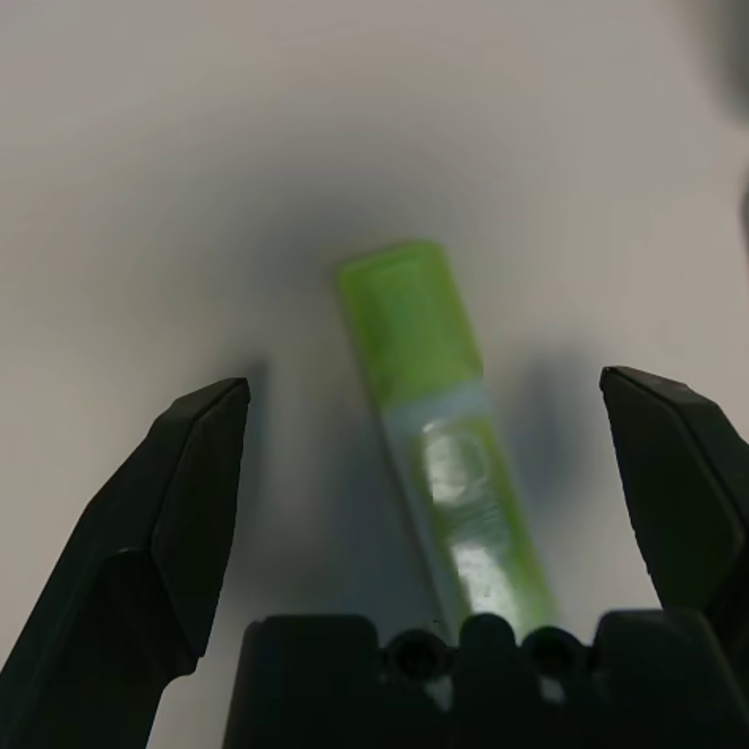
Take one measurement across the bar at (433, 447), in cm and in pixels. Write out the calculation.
Physical span ≈ 2.4 cm
Edge pixels: (392, 461), (493, 428)
Span in the image = sqrt((493 - 392)^2 + (461 - 428)^2) = 106 px
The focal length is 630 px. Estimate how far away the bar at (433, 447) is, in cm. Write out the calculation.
Depth = focal length * physical span / span in the image = 630 * 2.4 / 106 = 14.3 cm
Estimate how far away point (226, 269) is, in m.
0.147
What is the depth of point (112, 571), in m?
0.075
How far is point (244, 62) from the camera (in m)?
0.153
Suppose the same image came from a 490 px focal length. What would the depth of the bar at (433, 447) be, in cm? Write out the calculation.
Depth = focal length * physical span / span in the image = 490 * 2.4 / 106 = 11.1 cm
